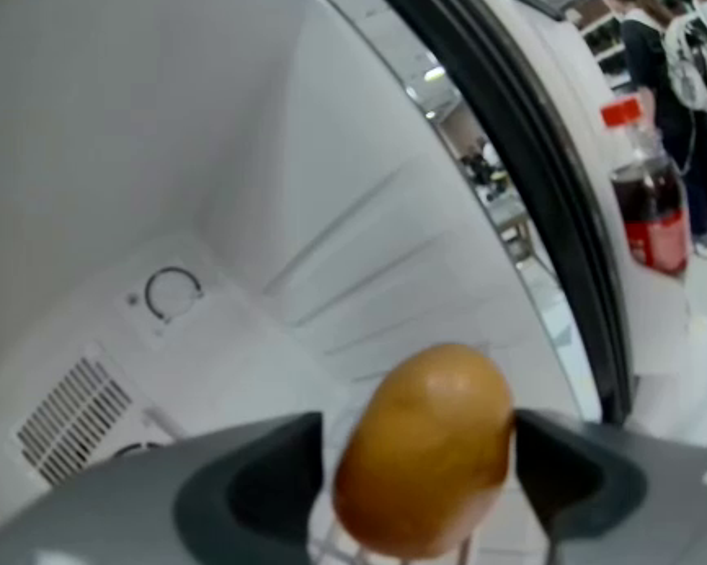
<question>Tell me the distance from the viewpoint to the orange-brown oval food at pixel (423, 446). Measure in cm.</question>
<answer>6.1 cm</answer>
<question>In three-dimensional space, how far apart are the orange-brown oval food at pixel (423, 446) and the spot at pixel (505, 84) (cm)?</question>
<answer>15.2 cm</answer>
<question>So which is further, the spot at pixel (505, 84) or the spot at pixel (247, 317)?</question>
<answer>the spot at pixel (247, 317)</answer>
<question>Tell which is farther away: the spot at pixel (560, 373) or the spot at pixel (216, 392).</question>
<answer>the spot at pixel (216, 392)</answer>
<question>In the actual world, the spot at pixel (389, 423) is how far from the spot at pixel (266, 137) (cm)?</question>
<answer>16.1 cm</answer>
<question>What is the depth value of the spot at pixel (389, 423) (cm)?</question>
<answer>7.0 cm</answer>
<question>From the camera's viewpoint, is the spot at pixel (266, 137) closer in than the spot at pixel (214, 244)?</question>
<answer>yes</answer>
